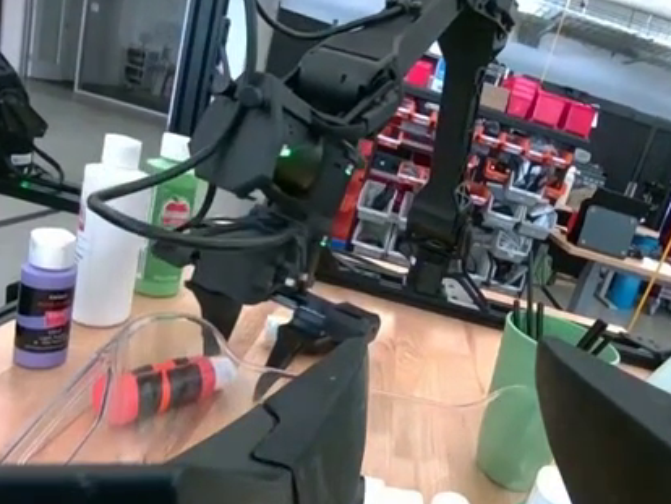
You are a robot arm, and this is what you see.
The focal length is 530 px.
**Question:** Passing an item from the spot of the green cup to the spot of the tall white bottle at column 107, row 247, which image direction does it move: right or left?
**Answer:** left

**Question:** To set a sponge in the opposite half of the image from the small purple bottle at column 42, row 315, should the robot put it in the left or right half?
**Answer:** right

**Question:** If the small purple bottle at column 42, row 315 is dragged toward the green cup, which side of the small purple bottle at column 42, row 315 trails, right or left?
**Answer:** left

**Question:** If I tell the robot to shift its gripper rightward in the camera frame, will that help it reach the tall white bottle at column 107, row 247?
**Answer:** no

